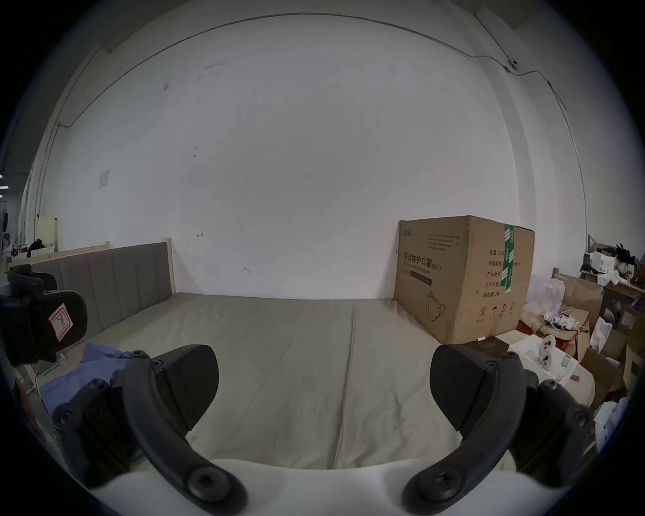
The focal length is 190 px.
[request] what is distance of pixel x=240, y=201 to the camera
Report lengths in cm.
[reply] 105.0 cm
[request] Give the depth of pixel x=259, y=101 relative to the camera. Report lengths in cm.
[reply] 94.7 cm
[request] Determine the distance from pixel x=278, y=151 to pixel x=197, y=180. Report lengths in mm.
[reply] 570 mm
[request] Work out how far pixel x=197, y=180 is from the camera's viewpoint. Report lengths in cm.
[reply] 100.8 cm
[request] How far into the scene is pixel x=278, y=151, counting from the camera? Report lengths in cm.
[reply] 101.8 cm
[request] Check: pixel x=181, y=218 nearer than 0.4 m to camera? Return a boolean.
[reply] false
